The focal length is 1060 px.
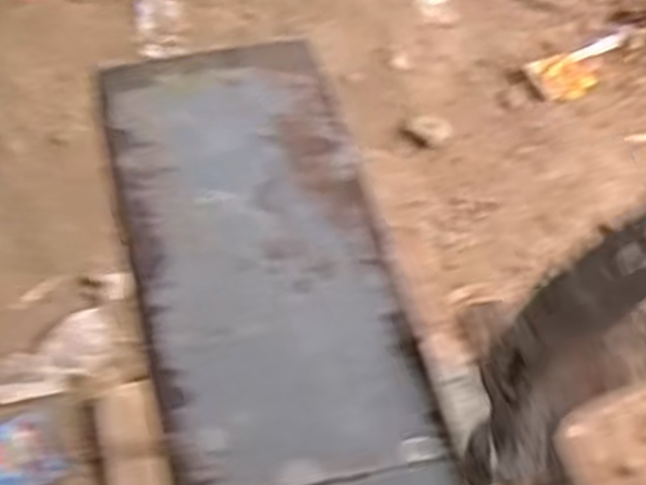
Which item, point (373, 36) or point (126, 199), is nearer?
point (126, 199)

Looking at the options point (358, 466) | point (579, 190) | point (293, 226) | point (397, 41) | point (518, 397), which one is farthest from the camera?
point (397, 41)

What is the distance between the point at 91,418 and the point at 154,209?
43.0 centimetres

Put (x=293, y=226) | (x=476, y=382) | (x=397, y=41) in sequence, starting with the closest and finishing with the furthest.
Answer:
(x=293, y=226) → (x=476, y=382) → (x=397, y=41)

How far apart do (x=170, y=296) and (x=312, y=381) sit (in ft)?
0.305

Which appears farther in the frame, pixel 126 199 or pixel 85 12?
pixel 85 12

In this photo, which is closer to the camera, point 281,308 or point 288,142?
point 281,308

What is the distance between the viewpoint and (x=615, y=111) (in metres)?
1.153

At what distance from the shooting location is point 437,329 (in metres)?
1.007

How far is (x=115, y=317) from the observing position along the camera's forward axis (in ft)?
3.380

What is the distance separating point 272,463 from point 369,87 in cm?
71.1

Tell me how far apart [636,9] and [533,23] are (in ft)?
0.387

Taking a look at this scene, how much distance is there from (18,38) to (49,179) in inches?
8.15

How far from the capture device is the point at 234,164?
2.081 ft

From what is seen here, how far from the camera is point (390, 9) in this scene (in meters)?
1.244

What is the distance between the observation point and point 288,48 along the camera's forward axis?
2.211ft

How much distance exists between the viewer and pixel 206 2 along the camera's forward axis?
49.90 inches

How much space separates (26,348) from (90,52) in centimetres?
38.2

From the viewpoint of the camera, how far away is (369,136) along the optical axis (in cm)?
114.6

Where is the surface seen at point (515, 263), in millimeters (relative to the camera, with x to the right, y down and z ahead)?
(191, 20, 1057)

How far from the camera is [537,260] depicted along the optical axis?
1062mm

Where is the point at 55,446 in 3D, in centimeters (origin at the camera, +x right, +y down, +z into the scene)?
(-24.4, 18.7, 96.3)

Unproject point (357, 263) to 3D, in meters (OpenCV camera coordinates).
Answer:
(0.019, 0.012, 0.597)
